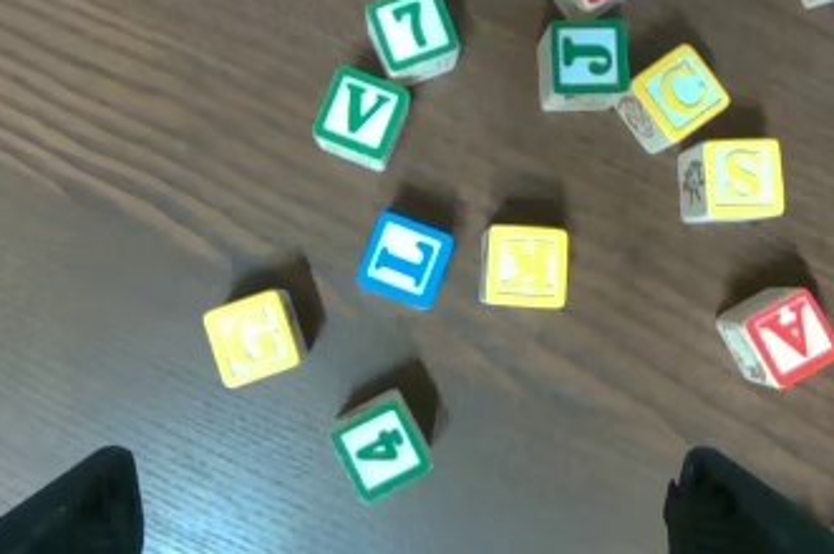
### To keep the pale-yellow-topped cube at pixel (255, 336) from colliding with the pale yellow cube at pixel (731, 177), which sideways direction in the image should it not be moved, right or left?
Right

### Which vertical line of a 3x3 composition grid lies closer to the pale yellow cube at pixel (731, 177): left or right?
Right

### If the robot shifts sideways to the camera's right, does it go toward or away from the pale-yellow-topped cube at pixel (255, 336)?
Away from

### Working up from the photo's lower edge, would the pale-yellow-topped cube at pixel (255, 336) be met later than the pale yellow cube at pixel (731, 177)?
No

